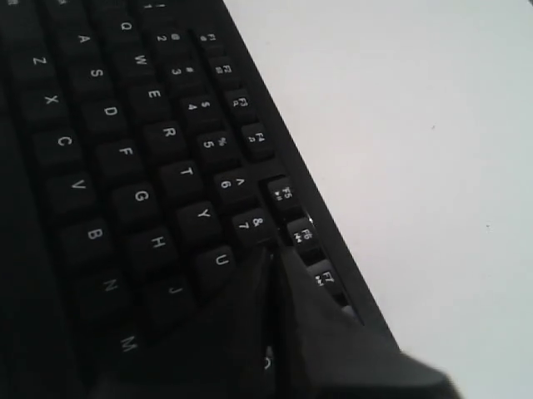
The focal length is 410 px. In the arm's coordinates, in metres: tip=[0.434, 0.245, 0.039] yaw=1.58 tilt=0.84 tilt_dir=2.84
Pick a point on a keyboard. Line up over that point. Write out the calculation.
Keyboard: pixel (152, 165)
Where the gripper would land: (222, 319)
Error right in the picture ~ -0.038 m
Error up in the picture ~ 0.053 m
Picture right, in the arm's axes = (cos(yaw), sin(yaw)) = (cos(1.58), sin(1.58)) = (-0.009, 1.000)
Picture up, in the arm's axes = (-sin(yaw), cos(yaw)) = (-1.000, -0.009)
Move = error right * picture right + error up * picture up = -0.038 * (-0.009, 1.000) + 0.053 * (-1.000, -0.009) = (-0.053, -0.038) m
New position = tip + move = (0.434, 0.245) + (-0.053, -0.038) = (0.381, 0.207) m
Length of the move = sqrt((-0.053)**2 + (-0.038)**2) = 0.065 m
Lined up before the move (within 0.02 m)? 0.065 >= 0.02, so no
